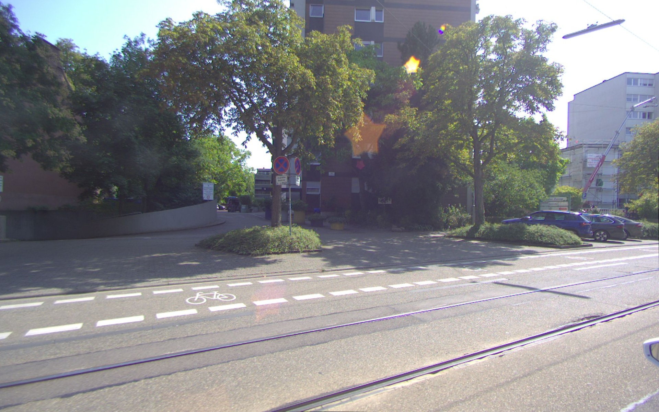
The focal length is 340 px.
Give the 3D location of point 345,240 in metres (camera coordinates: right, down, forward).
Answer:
(0.59, 1.33, 14.85)

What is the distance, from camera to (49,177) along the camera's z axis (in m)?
29.8

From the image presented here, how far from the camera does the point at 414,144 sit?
57.9 feet

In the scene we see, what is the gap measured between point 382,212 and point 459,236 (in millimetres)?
5933

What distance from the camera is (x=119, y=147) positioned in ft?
63.5

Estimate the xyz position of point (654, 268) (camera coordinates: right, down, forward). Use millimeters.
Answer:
(8713, 1563, 9140)

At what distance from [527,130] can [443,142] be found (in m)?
4.70

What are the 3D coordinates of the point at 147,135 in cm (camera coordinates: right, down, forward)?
(-1337, -510, 2444)

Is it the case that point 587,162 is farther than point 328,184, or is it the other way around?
point 587,162

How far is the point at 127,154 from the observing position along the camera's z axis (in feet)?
63.0

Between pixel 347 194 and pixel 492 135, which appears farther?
pixel 347 194

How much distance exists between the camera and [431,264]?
9608mm

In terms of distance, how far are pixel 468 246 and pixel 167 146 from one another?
2008 cm

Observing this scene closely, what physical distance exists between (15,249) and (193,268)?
675 cm

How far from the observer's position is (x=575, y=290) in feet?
21.1

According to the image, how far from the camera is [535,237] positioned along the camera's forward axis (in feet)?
50.5

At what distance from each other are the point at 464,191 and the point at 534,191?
5.40 meters

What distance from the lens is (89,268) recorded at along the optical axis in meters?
7.70

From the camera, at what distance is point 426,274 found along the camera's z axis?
25.6ft

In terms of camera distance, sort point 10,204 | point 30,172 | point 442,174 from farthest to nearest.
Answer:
point 30,172 > point 10,204 > point 442,174

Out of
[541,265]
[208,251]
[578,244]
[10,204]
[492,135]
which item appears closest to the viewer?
[541,265]

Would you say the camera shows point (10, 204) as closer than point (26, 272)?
No

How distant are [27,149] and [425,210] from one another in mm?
21409
